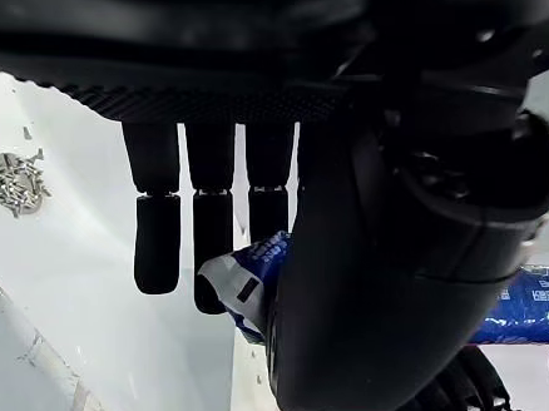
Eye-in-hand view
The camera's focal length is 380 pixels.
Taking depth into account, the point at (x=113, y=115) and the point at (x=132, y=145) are 4.4cm apart.
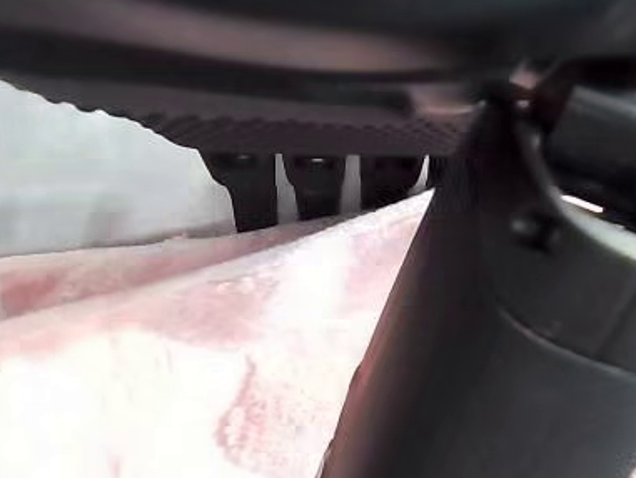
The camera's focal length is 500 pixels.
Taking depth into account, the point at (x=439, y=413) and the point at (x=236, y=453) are 13.2cm apart.
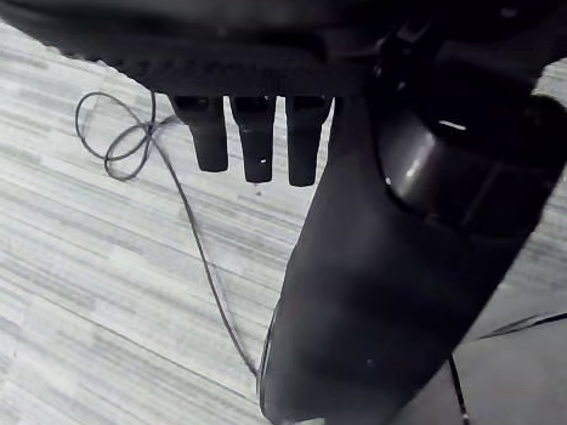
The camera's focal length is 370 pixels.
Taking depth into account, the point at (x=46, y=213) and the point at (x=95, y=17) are 83.2cm apart.
